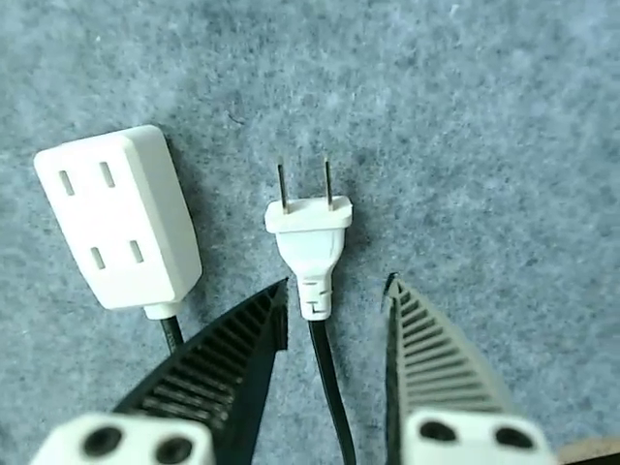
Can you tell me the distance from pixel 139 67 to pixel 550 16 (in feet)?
0.35

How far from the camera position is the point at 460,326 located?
0.14 meters

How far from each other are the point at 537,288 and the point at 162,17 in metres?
0.13

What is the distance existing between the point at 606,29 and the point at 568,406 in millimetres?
116

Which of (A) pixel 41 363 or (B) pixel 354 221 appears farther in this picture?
(A) pixel 41 363

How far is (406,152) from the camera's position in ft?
0.40

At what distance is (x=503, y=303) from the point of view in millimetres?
136

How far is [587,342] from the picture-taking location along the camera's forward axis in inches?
5.43

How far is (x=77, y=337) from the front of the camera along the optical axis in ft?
0.51

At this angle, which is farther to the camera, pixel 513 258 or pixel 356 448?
pixel 356 448

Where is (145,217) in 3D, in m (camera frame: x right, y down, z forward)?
(-0.043, -0.004, 0.114)

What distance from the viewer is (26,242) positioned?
0.14 metres

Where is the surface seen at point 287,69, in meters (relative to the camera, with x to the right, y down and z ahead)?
(-0.006, -0.044, 0.118)

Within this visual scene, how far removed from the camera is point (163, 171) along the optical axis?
0.12 metres

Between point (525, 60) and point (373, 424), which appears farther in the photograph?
point (373, 424)

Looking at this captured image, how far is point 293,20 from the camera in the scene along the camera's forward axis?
11.3 cm

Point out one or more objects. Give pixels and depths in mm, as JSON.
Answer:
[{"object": "white two-prong plug", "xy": [310, 232], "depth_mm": 122}, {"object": "white rectangular outlet socket block", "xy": [121, 218], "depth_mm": 115}]

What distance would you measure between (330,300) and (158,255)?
0.181 ft
